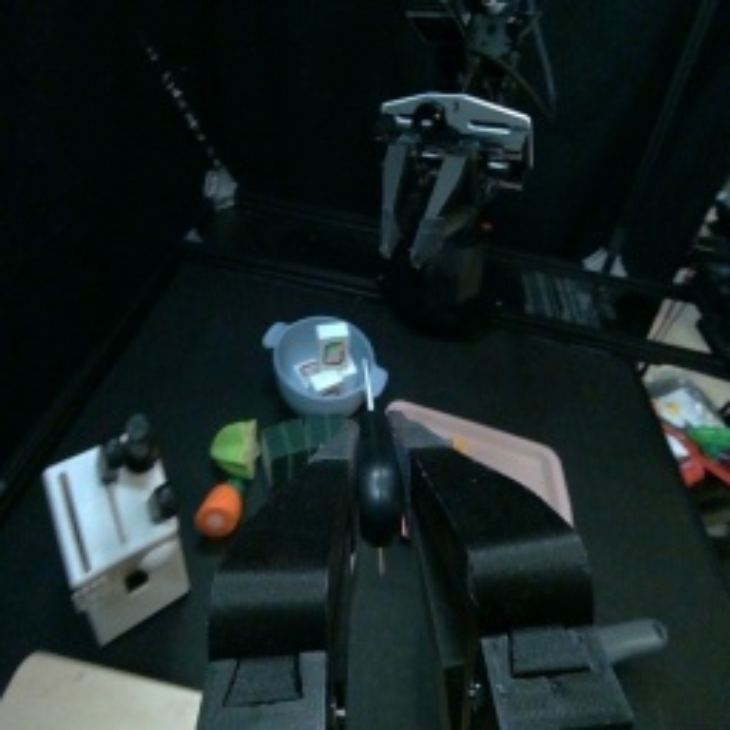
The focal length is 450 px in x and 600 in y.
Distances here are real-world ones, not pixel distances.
**How far is the spot at pixel (15, 280) away from the spot at pixel (625, 238)?**
85.2 cm

**What depth does the camera see the spot at pixel (15, 280) at?**
43.9 cm

**is the spot at pixel (24, 246) nearer to camera compared to the spot at pixel (109, 124)
(yes/no)**
yes

**Tell me the distance between the spot at pixel (240, 665) and the spot at pixel (86, 229).**
58.0 cm

**Between the spot at pixel (406, 657) and the spot at pixel (109, 124), how far is it?**
56.9 cm

**closer one? the spot at pixel (86, 229) / the spot at pixel (406, 657)**
the spot at pixel (406, 657)

